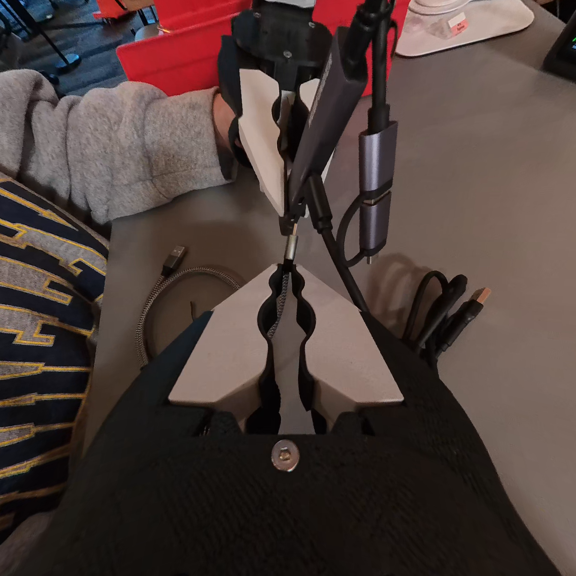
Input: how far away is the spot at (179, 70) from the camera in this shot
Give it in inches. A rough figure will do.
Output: 10
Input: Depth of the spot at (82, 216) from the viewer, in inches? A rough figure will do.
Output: 11
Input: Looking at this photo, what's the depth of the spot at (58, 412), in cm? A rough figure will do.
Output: 20
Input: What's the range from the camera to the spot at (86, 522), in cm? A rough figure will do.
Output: 4
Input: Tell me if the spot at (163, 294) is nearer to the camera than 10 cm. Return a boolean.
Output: False
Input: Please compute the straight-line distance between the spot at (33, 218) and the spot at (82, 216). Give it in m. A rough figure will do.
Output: 0.08
